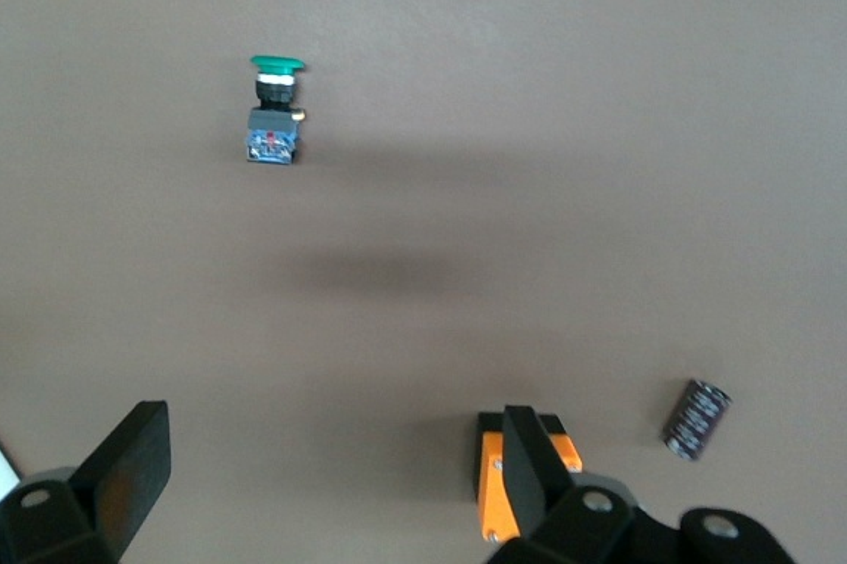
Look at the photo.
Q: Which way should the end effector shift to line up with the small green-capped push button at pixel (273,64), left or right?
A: Left.
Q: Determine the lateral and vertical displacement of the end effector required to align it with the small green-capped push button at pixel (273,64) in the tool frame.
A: 6.3 cm left and 13.7 cm up.
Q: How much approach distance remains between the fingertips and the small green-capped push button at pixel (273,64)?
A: Roughly 26.3 cm.
